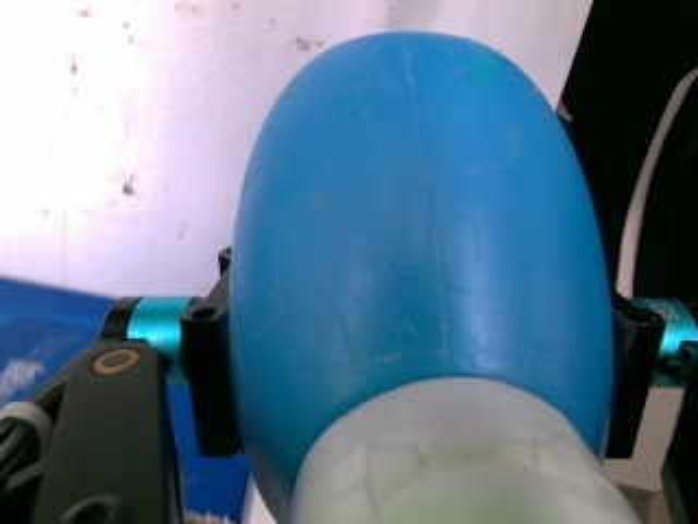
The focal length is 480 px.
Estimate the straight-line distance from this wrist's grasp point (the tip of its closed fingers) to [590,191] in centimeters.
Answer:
38.3

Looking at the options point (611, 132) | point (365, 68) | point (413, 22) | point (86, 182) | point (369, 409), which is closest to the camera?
point (369, 409)

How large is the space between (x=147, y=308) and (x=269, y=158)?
0.038 meters

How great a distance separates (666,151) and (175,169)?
38.1 centimetres

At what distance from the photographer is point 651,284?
413 millimetres

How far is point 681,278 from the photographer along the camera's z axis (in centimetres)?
38.4

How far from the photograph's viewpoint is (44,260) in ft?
1.051

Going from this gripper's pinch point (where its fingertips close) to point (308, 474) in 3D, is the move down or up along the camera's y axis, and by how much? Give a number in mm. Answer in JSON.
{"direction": "down", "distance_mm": 20}

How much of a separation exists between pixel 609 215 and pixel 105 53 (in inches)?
16.28

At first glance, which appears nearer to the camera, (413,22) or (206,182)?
(413,22)

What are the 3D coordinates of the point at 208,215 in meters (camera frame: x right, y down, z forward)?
(-0.092, -0.031, 0.313)

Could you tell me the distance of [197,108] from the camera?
0.290 meters

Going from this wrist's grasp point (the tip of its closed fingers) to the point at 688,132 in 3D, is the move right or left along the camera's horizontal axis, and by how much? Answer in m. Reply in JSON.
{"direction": "right", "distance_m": 0.255}

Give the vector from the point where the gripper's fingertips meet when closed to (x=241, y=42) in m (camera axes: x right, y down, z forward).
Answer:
(-0.075, -0.136, 0.165)

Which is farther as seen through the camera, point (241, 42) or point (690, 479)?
point (241, 42)

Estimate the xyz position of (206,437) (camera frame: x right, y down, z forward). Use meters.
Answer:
(-0.027, 0.033, 0.089)

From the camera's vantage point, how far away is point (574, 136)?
1.390ft

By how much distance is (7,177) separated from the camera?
30.1cm

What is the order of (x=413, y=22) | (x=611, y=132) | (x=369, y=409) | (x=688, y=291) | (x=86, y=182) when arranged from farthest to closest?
(x=611, y=132) → (x=688, y=291) → (x=86, y=182) → (x=413, y=22) → (x=369, y=409)

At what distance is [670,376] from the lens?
84 mm

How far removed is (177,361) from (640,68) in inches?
17.59

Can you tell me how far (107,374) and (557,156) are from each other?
8.1 centimetres

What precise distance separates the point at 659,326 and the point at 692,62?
40.3cm

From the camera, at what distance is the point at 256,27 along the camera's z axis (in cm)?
27.6

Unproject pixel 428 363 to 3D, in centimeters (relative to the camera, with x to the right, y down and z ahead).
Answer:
(1.1, 1.4, 6.7)

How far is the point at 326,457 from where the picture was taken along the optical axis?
0.198ft

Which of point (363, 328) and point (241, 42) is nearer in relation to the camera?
point (363, 328)
